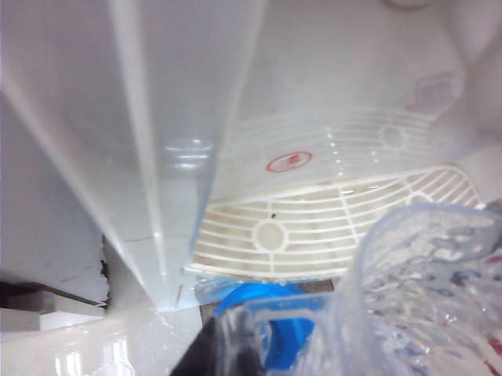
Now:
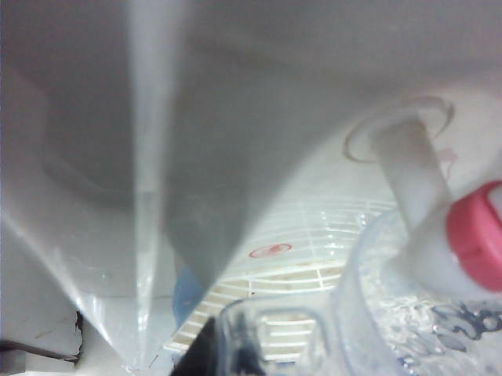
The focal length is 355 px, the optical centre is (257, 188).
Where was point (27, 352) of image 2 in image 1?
[54, 293]
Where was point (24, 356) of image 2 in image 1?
[52, 297]
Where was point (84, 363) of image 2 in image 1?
[113, 308]
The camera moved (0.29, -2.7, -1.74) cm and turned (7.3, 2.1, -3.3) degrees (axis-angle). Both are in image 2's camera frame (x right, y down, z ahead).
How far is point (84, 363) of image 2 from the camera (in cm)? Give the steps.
In image 1: (113, 308)
Lens distortion: small
Corrected for the turn = (113, 308) rotated by (-7.3, -2.1, 3.3) degrees = (81, 354)
Parallax in y = 354 - 363 = -9 px, too small to triangulate
Estimated depth ≈ 66.3 cm
